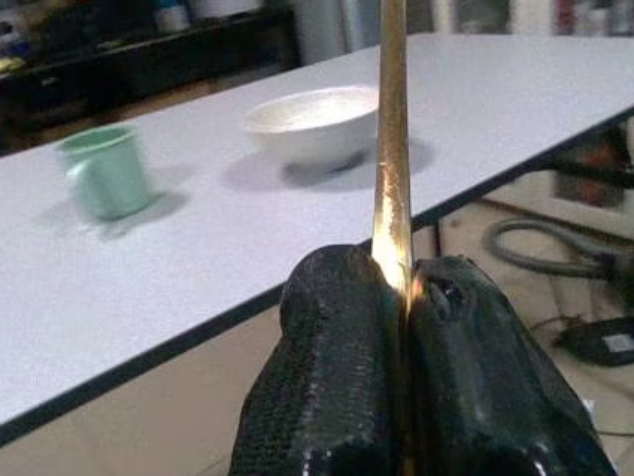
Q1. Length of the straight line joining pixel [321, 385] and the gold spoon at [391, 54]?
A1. distance from pixel [321, 385] to the gold spoon at [391, 54] is roughly 3.1 in

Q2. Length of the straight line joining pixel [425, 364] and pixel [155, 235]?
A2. distance from pixel [425, 364] to pixel [155, 235] is roughly 19.3 in

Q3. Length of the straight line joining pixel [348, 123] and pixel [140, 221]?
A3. distance from pixel [348, 123] to pixel [140, 221] is roughly 8.3 in

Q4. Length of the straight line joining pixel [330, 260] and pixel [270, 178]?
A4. distance from pixel [330, 260] to pixel [270, 178] is roughly 20.7 in

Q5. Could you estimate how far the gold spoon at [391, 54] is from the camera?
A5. Seen from the camera, the gold spoon at [391, 54] lies at a depth of 4.8 in.

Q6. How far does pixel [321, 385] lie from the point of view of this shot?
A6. The depth of pixel [321, 385] is 2.5 in.

